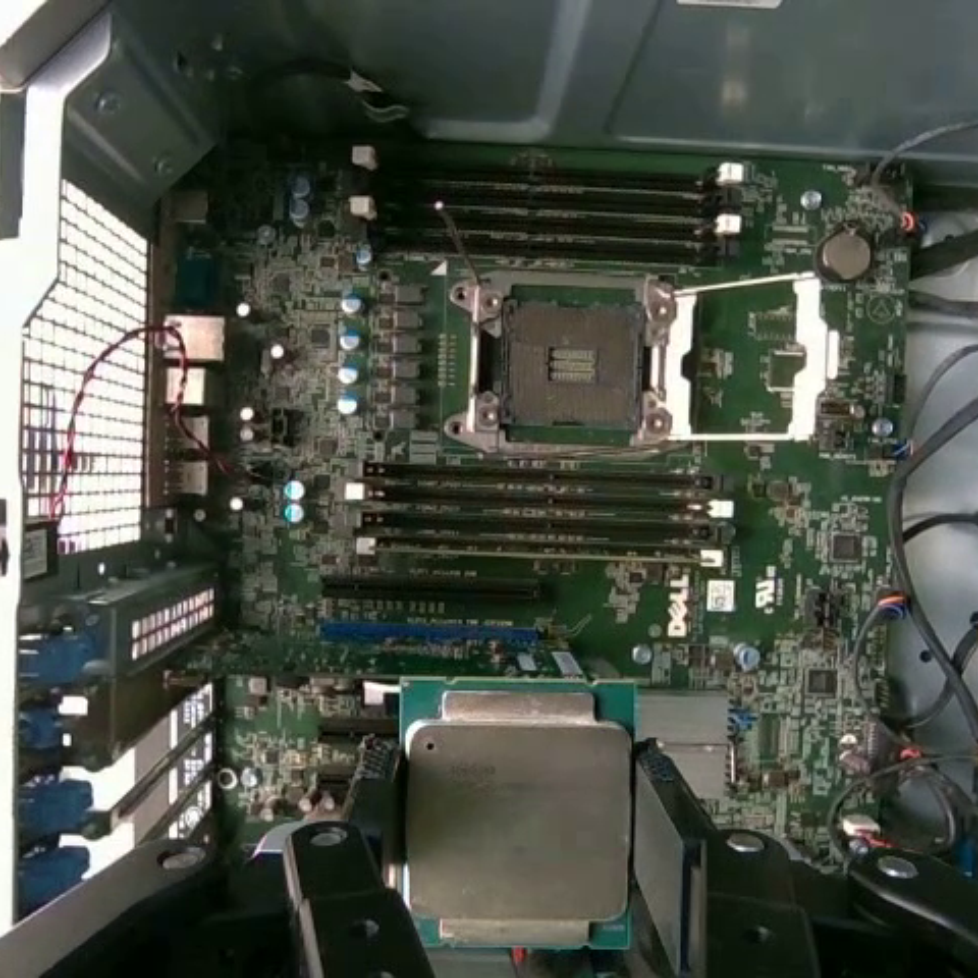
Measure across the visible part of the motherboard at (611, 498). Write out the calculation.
Real size ≈ 28.8 cm
Endpoints: (202, 498), (881, 498)
Size in pixels = 881 - 202 = 679 px
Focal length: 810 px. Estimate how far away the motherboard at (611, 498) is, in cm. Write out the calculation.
Distance from the camera = focal length * real size / size in pixels = 810 * 28.8 / 679 = 34.4 cm
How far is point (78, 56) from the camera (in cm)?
20.1
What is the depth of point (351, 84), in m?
0.294
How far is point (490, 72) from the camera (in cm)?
28.9
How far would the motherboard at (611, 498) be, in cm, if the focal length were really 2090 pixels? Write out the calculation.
Distance from the camera = focal length * real size / size in pixels = 2090 * 28.8 / 679 = 88.6 cm
